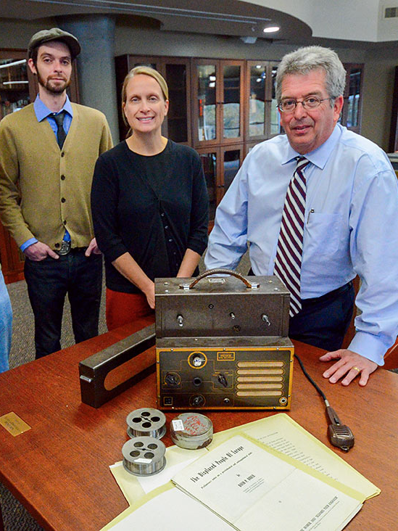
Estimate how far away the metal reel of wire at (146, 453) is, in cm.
89.2
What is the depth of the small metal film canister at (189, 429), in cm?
94.9
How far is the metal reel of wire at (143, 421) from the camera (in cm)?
99.1
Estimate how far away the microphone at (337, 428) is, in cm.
93.1
